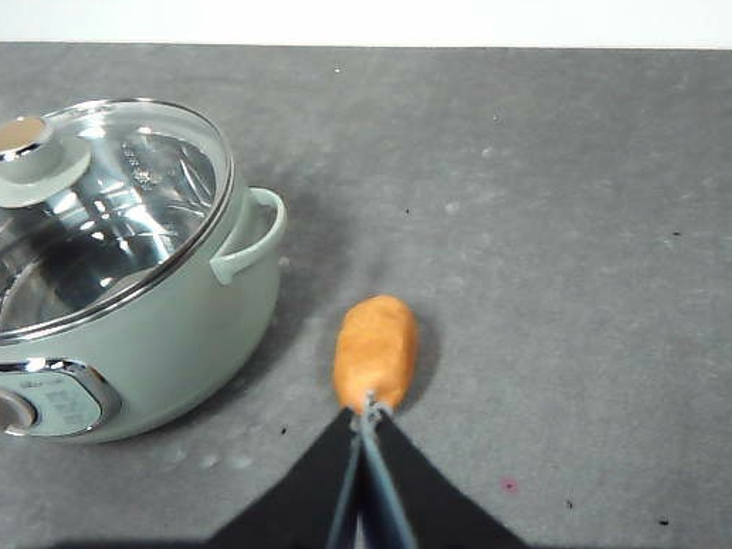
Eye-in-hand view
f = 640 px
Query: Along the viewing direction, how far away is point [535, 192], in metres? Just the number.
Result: 0.575
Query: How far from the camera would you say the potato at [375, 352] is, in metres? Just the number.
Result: 0.419
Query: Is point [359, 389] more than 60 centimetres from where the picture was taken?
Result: No
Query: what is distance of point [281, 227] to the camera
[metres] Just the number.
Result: 0.418
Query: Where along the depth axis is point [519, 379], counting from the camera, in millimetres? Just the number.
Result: 447
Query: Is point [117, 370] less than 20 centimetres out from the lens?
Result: No
